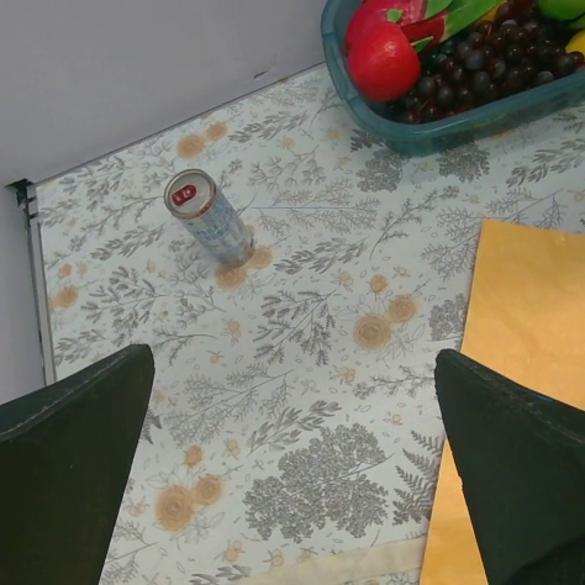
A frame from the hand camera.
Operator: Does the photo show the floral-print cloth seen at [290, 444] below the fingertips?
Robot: yes
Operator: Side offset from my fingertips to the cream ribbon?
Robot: right: 99 millimetres
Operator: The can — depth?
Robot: 462 millimetres
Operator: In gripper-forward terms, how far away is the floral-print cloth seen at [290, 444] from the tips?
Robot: 125 millimetres
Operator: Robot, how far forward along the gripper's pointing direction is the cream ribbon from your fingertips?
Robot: 23 millimetres
